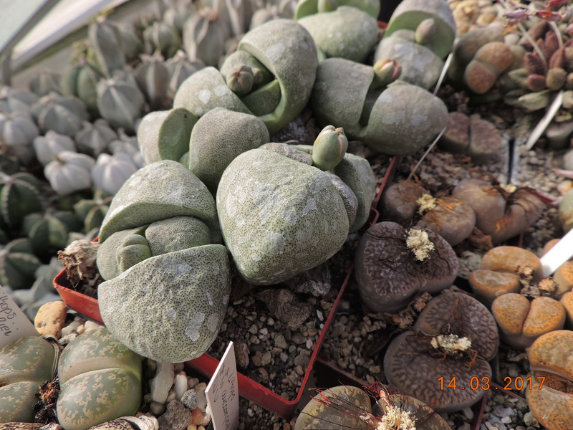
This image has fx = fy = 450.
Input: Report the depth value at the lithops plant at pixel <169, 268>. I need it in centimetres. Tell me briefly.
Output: Around 13.7 cm.
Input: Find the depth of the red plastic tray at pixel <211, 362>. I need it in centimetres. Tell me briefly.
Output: 15.1 cm or so.
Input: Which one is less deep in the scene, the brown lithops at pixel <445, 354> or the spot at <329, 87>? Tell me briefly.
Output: Going with the brown lithops at pixel <445, 354>.
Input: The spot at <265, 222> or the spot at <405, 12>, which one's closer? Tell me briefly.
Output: The spot at <265, 222>, it seems.
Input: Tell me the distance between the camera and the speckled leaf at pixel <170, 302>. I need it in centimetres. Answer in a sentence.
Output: The depth is 13.4 cm.
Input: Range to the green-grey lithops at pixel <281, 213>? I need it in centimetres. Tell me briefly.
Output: 13.4 cm, roughly.
